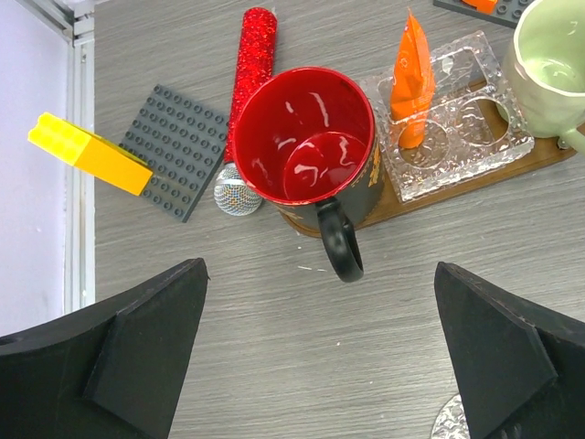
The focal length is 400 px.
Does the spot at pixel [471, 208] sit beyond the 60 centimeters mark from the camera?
No
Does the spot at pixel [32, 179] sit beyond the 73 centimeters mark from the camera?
No
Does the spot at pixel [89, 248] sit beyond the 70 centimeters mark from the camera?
No
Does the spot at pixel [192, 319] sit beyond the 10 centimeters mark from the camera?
Yes
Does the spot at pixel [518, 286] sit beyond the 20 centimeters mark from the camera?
Yes
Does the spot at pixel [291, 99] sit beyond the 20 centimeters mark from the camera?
Yes
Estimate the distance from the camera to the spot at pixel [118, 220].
47.7 centimeters
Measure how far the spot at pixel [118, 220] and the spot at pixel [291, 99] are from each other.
27.4 centimeters
